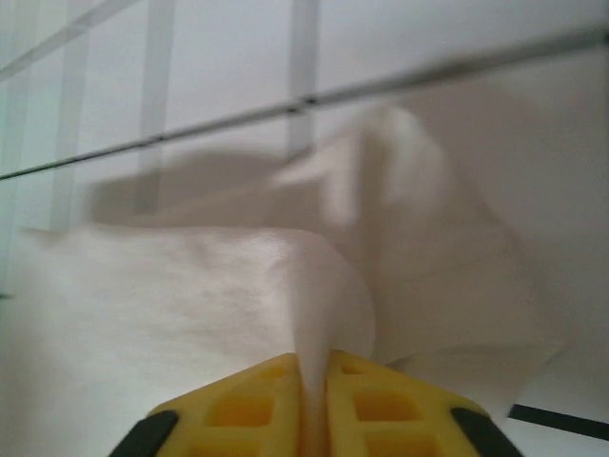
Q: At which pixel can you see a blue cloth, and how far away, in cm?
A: No blue cloth visible
Q: Find the off-white cloth. Give the pixel, then the depth in cm.
A: (191, 287), 16.4cm
Q: Between the spot at (107, 18) and the spot at (22, 182), how far is it? Answer in cm.
A: 14.6cm
